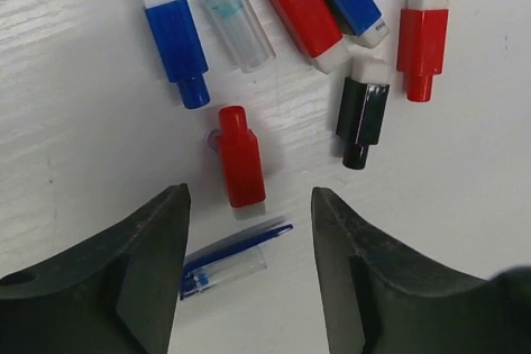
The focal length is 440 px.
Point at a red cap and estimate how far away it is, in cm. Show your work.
Pixel: (237, 144)
Endpoints: (229, 107), (250, 204)
Size in pixels = √((250 - 229)² + (204 - 107)²) = 99 px
True size ≈ 3.5 cm
Depth = focal length · true size / size in pixels = 440 · 3.5 / 99 = 15.6 cm
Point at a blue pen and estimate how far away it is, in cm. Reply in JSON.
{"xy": [351, 3], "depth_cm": 14.0}
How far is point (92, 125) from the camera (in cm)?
14.0
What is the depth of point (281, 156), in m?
0.164
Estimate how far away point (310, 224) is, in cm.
17.8
